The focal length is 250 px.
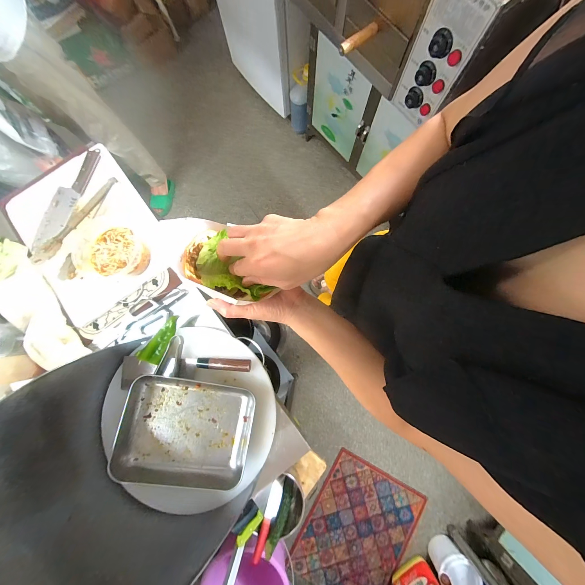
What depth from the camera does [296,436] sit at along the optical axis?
567mm

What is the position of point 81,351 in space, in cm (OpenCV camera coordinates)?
(-49.8, 14.0, 58.2)

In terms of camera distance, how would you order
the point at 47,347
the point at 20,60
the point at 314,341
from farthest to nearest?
the point at 20,60, the point at 47,347, the point at 314,341

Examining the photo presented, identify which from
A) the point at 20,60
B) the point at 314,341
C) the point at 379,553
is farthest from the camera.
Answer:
the point at 379,553

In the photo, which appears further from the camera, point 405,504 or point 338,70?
point 405,504

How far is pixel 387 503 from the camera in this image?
1.22 m

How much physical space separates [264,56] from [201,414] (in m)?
1.64

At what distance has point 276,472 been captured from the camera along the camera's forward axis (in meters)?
0.55

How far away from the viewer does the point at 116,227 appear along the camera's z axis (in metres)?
0.59

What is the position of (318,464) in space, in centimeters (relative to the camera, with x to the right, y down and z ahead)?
(10.6, 71.1, 101.9)

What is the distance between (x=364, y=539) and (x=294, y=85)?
2.34 metres

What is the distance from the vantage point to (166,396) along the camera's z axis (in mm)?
539

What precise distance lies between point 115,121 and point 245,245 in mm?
1318

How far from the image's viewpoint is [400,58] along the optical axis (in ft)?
2.36

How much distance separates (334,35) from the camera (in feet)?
2.85

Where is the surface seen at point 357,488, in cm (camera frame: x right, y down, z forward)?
(32.9, 98.8, 124.3)

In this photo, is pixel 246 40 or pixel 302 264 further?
pixel 246 40

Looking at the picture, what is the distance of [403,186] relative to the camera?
0.866 ft

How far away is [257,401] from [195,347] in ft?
0.62

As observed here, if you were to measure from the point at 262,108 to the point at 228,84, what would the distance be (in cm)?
28.8

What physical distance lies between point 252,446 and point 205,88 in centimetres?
208.7

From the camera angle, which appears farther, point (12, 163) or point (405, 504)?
point (405, 504)

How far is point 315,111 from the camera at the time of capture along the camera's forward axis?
4.337ft
